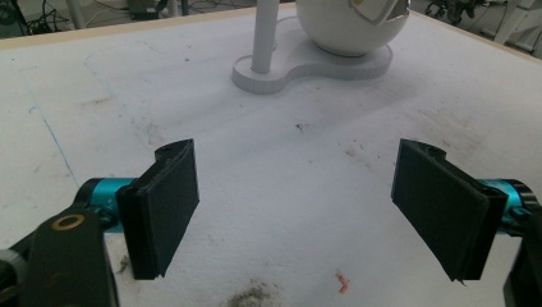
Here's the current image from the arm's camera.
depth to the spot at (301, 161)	22 cm
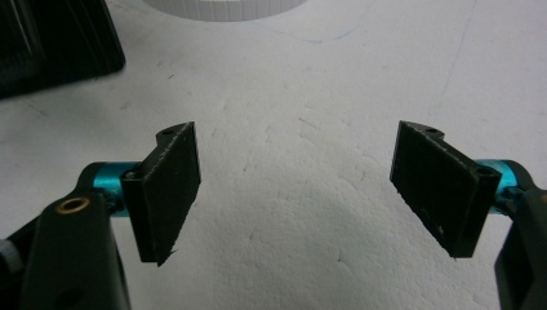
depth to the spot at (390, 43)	19 cm
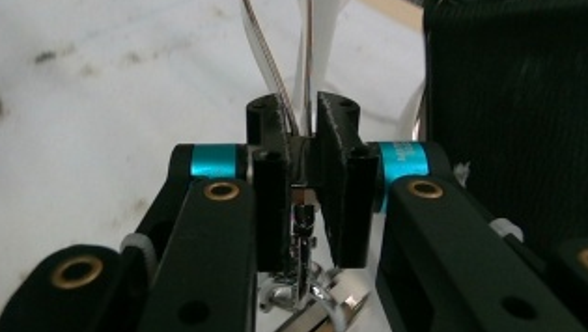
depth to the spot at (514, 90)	17 cm
